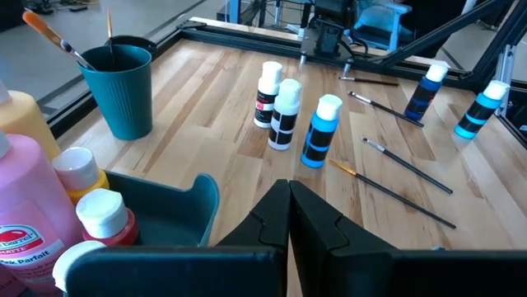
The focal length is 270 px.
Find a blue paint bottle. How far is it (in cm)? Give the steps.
Pixel: (429, 87)
Edges: (410, 117), (441, 66)
Apparent size = sqrt((441 - 410)^2 + (117 - 66)^2) = 60 px
True size: about 9.9 cm
Depth = focal length * true size / apparent size = 270 * 9.9 / 60 = 44.5 cm
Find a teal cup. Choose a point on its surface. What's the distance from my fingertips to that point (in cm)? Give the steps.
Where the fingertips would meet: at (289, 197), depth: about 11.0 cm
Teal cup: at (119, 82), depth: about 30.1 cm
Ahead = object depth - fingertip depth = 30.1 - 11.0 = 19.1 cm
Right of the fingertips: about -17.5 cm
Down from the fingertips: about -9.7 cm
Straight-line distance = sqrt(ahead^2 + right^2 + down^2) = sqrt(19.1^2 + (-17.5)^2 + (-9.7)^2) = 27.7 cm
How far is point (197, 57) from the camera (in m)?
0.60
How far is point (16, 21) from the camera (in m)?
2.66
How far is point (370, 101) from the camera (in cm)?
52.9
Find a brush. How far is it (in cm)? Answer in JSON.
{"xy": [335, 163], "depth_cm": 38.1}
